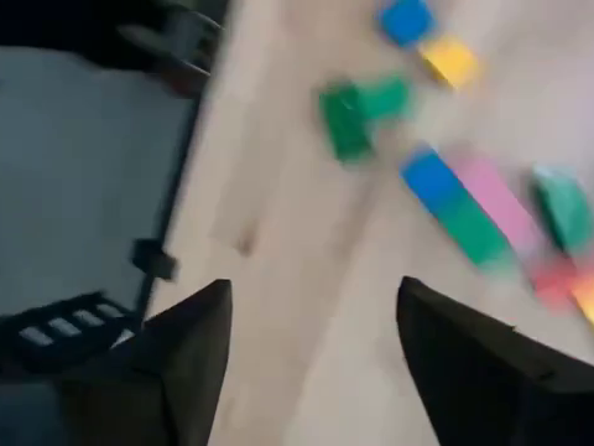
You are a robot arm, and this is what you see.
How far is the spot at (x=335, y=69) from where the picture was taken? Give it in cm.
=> 34.6 centimetres
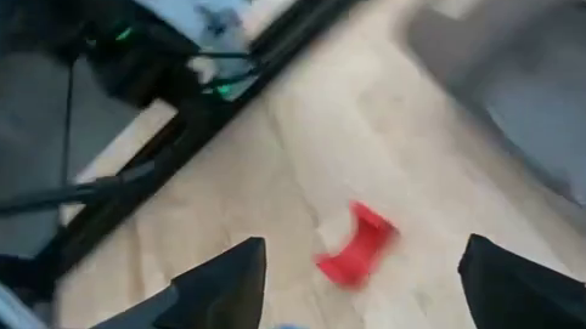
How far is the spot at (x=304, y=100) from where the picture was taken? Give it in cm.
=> 43.6 centimetres
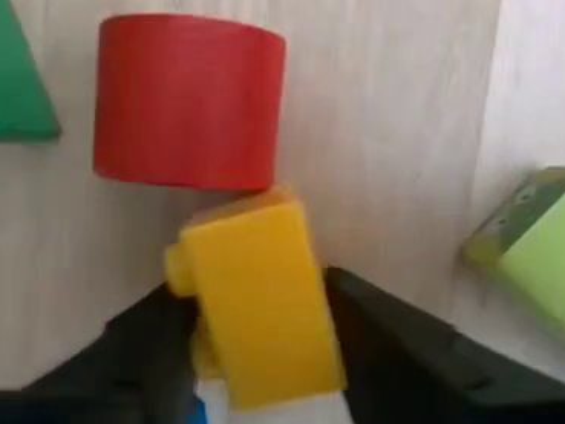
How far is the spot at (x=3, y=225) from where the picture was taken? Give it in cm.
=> 10.3 centimetres
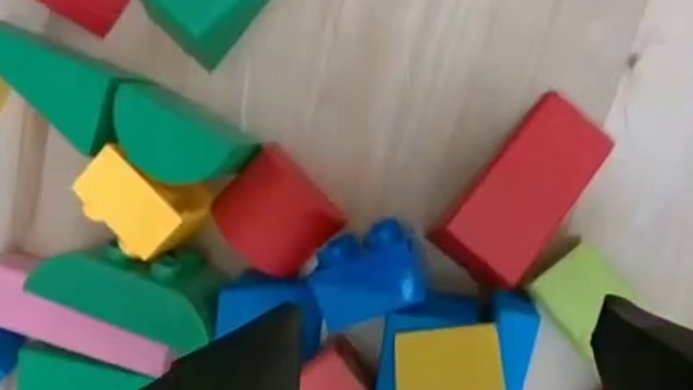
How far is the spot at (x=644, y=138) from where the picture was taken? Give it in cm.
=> 16.8 centimetres
